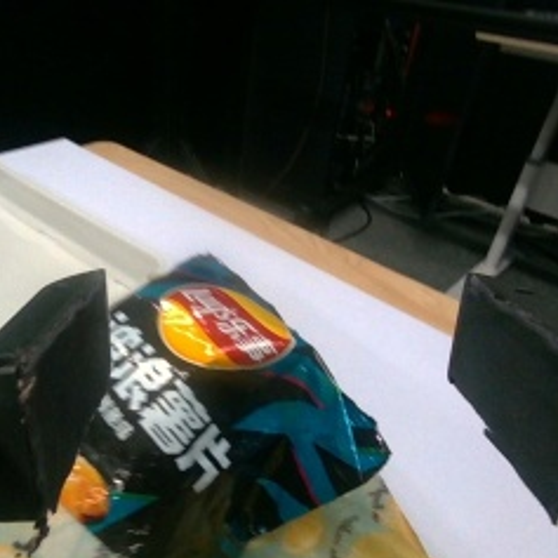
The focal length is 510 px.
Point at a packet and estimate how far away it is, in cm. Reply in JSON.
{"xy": [234, 401], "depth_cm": 21.1}
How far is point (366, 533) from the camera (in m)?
0.230
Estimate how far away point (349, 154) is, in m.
1.846
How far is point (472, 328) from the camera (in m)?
0.092
